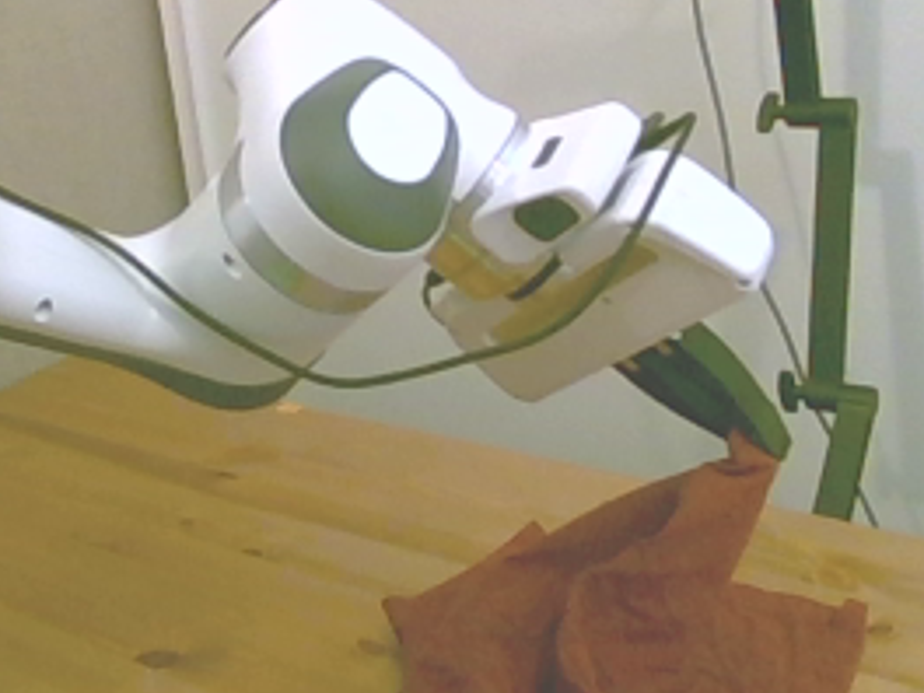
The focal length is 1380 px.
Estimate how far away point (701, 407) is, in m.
0.708
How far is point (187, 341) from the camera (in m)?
0.635
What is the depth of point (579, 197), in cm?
61.6
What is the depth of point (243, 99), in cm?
63.7
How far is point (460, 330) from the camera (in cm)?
75.6
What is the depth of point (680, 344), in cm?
68.2
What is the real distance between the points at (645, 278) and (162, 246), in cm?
22.9
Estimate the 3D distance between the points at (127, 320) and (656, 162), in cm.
25.2
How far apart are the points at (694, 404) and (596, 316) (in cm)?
7.5
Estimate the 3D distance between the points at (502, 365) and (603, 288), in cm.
10.6
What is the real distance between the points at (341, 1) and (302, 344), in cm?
16.4
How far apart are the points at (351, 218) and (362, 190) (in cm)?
1.2
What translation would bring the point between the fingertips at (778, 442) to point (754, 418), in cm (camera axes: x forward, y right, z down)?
-1.8, -1.9, -1.5
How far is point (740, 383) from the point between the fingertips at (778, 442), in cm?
4.5
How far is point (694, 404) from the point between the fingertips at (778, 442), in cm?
4.9
